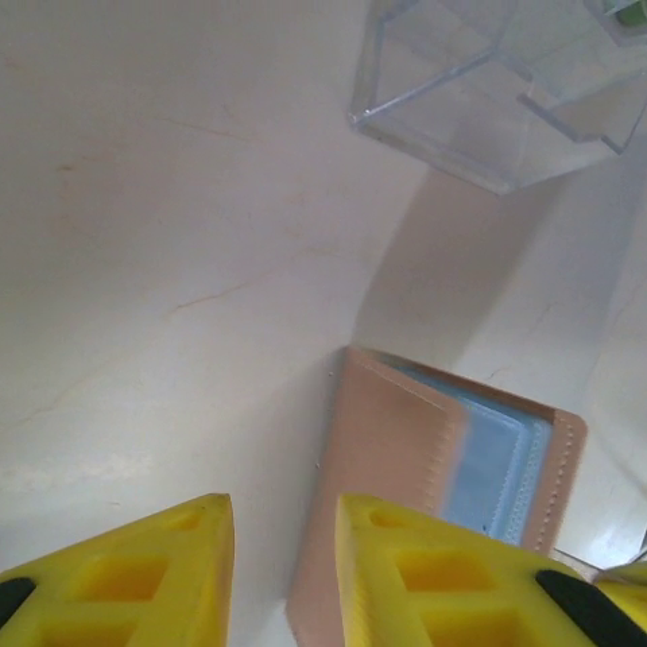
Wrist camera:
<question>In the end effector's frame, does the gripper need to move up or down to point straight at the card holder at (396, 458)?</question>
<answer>down</answer>
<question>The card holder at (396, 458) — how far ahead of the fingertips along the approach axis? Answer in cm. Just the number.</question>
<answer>6.2</answer>
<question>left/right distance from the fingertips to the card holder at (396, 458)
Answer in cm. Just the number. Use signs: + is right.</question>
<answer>3.6</answer>
